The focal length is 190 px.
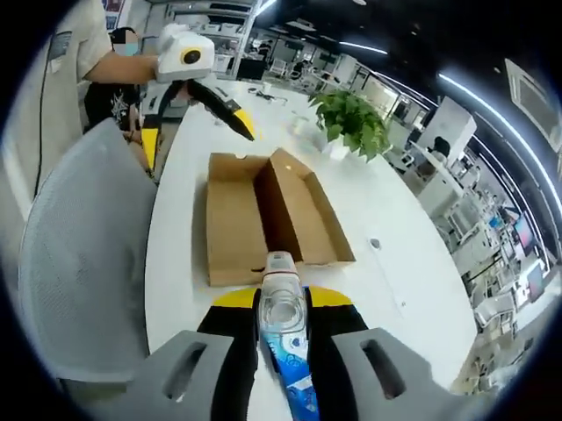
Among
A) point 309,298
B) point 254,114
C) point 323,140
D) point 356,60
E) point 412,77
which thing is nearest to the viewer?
point 309,298

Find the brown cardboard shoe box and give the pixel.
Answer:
(294, 210)

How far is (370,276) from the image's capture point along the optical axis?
421 mm

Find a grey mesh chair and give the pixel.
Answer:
(80, 255)

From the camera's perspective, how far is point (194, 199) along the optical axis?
41.8 cm

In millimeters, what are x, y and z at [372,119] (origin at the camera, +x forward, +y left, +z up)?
(598, -354, 342)

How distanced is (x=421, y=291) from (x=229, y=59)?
104.22 inches

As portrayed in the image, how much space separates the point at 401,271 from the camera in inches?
18.35

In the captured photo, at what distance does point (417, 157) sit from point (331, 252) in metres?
3.940

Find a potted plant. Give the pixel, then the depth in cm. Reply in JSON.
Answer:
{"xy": [352, 118], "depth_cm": 59.8}

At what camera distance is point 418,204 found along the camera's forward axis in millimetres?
826

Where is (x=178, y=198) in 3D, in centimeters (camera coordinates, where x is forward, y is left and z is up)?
(40.2, 25.0, 2.2)

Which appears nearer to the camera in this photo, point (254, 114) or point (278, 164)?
point (278, 164)

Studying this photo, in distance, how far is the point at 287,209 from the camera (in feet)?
1.191

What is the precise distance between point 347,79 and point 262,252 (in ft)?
21.906

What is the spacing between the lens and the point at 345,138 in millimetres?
625

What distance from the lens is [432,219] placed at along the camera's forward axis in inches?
94.99

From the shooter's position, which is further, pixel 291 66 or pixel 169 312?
pixel 291 66

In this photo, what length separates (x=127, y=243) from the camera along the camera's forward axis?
0.265 meters

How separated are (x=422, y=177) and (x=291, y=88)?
13.978 ft
